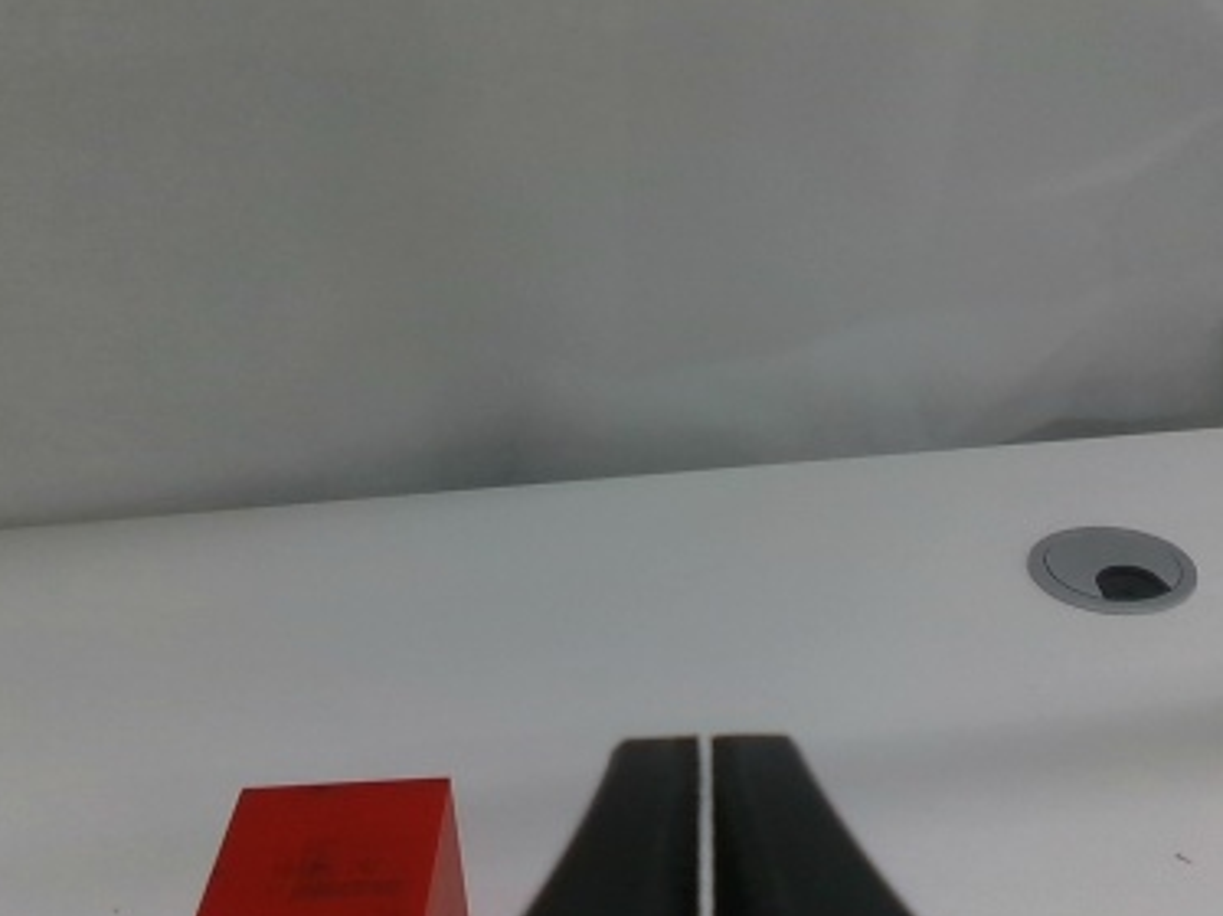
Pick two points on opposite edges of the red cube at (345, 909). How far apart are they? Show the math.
True size ≈ 6.2 cm
Edge pixels: (197, 909), (465, 909)
Apparent size = 465 − 197 = 268 px
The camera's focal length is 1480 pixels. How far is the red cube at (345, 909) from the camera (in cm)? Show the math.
Distance = focal length × true size / apparent size = 1480 × 6.2 / 268 = 34.2 cm
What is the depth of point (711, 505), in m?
0.570
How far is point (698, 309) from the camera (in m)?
0.608
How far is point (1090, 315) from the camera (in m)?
0.647
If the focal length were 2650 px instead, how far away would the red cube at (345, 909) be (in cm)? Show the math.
Distance = focal length × true size / apparent size = 2650 × 6.2 / 268 = 61.3 cm
